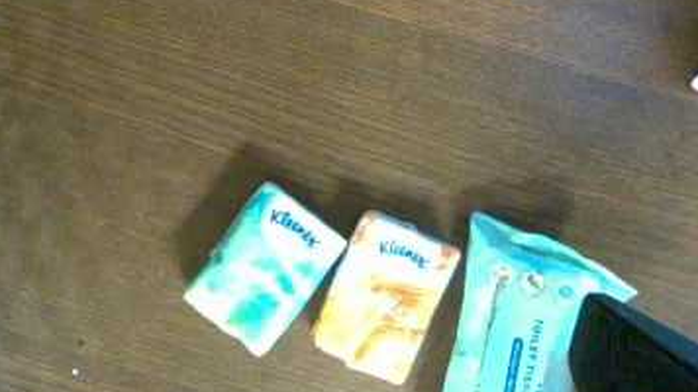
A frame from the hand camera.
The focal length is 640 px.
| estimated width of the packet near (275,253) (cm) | 7.5 |
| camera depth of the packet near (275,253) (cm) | 32.7 |
